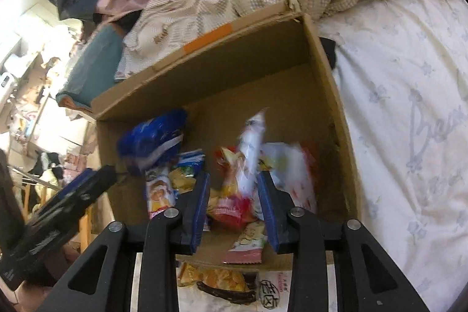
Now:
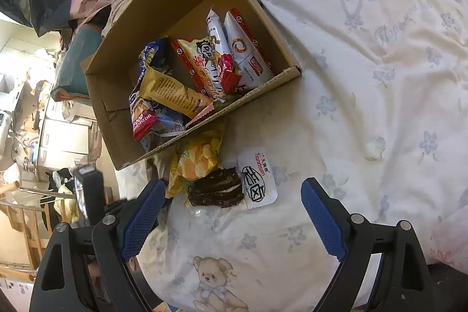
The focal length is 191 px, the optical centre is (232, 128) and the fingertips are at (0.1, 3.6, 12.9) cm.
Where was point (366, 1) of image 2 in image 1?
[432, 141]
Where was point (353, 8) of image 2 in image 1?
[418, 147]
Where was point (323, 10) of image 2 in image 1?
[391, 141]
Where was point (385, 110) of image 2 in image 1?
[403, 263]
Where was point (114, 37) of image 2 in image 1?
[144, 92]
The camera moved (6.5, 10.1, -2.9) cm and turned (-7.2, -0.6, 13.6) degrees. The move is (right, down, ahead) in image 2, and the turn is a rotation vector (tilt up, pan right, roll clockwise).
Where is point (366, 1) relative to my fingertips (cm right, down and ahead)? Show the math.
In image 1: (432, 141)
Lens distortion: too large to triangulate
Depth ~ 14.9 cm
Right of the camera ~ 16.4 cm
Down from the camera ~ -15.6 cm
Offset = (right, down, depth) - fingertips = (16.4, -15.6, 14.9) - (0.1, 3.6, 12.9) = (16.3, -19.2, 2.0) cm
Between the fingers? no
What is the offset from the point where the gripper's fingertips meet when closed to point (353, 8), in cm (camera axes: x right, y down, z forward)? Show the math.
In image 1: (418, 147)
Lens distortion: too large to triangulate
Depth ~ 16.3 cm
Right of the camera ~ 14.8 cm
Down from the camera ~ -14.7 cm
Offset = (right, down, depth) - fingertips = (14.8, -14.7, 16.3) - (0.1, 3.6, 12.9) = (14.7, -18.3, 3.4) cm
Between the fingers? no
